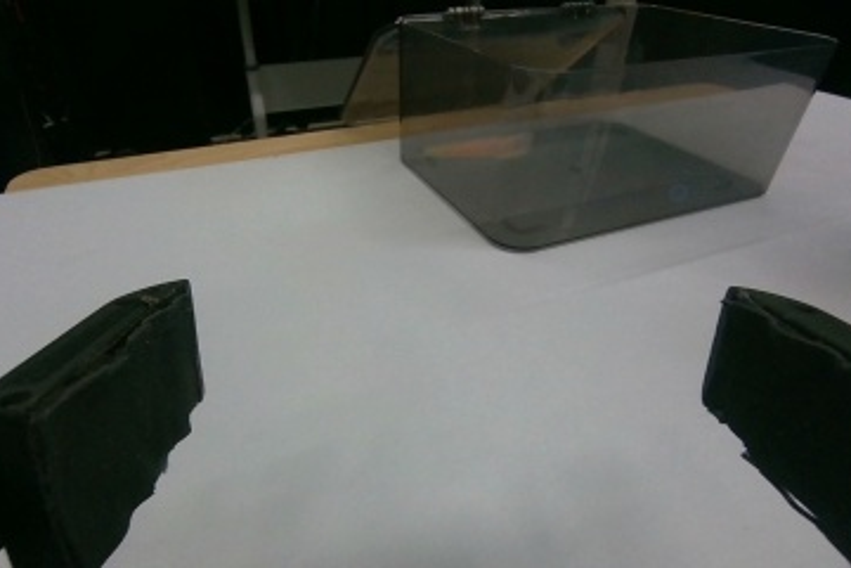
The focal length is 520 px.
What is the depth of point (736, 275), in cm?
27.9
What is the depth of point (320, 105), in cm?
174.2
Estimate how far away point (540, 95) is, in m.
0.24
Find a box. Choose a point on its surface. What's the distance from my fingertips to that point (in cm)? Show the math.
Where the fingertips would meet: pixel (447, 318), depth ≈ 11.4 cm
Box: pixel (601, 119), depth ≈ 25.8 cm
Forward = object depth - fingertip depth = 25.8 - 11.4 = 14.4 cm
Right of the fingertips ≈ 9.0 cm
Down from the fingertips ≈ -9.1 cm
Distance = sqrt(forward^2 + right^2 + down^2) = sqrt(14.4^2 + 9.0^2 + (-9.1)^2) = 19.3 cm
